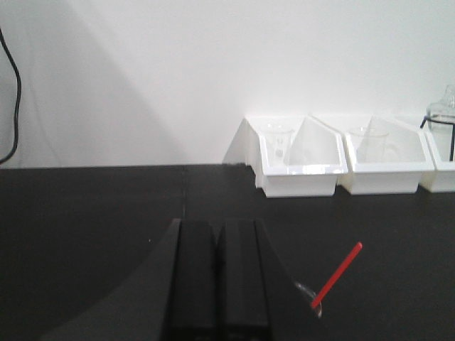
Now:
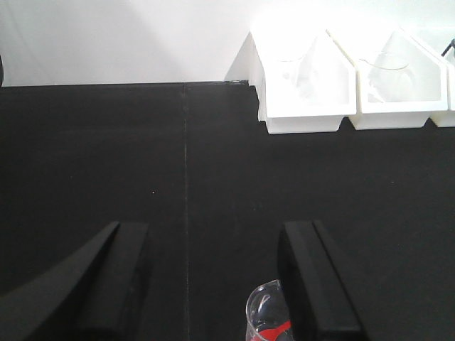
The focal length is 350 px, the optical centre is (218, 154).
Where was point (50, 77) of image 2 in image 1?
[60, 159]
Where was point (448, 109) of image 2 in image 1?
[435, 168]
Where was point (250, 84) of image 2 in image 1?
[246, 164]
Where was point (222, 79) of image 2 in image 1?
[221, 161]
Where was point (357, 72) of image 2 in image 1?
[343, 137]
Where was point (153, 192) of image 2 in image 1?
[149, 241]
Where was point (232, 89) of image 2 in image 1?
[229, 169]
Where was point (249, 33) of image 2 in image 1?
[243, 119]
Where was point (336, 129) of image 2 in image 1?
[331, 193]
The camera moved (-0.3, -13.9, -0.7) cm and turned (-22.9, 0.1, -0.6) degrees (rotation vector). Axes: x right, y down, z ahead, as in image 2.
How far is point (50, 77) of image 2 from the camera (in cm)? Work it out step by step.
In image 1: (60, 159)
Lens distortion: small
Corrected for the turn = (60, 159) rotated by (22.9, -0.1, 0.6) degrees = (47, 10)
Disparity in y = 10 - 77 = -67 px
Pixels from centre = 10 - 154 = -144 px
Depth = (focal length * move down - pixels from centre * move ahead) / disparity = (350 * (-13.9) - (-144) * (-0.7)) / (-67) = (-4865 - 100.8) / (-67) = -4965.8 / (-67) = 74.1 cm
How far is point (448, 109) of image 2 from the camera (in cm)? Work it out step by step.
In image 1: (435, 168)
Lens distortion: small
Corrected for the turn = (435, 168) rotated by (22.9, -0.1, 0.6) degrees = (449, 25)
Disparity in y = 25 - 109 = -84 px
Pixels from centre = 25 - 154 = -129 px
Depth = (focal length * move down - pixels from centre * move ahead) / disparity = (350 * (-13.9) - (-129) * (-0.7)) / (-84) = (-4865 - 90.3) / (-84) = -4955.3 / (-84) = 59.0 cm
